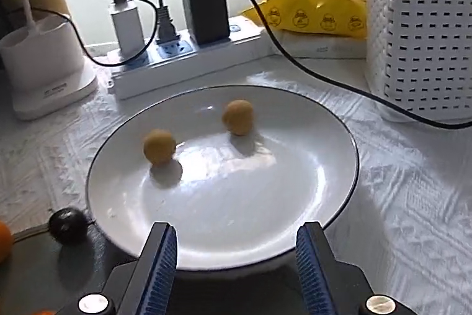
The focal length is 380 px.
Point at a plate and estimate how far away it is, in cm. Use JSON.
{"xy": [303, 173], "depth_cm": 25.6}
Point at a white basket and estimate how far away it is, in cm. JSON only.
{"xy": [430, 41], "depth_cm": 24.8}
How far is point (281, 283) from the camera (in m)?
0.199
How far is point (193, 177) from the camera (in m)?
0.265
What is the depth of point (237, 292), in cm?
19.7
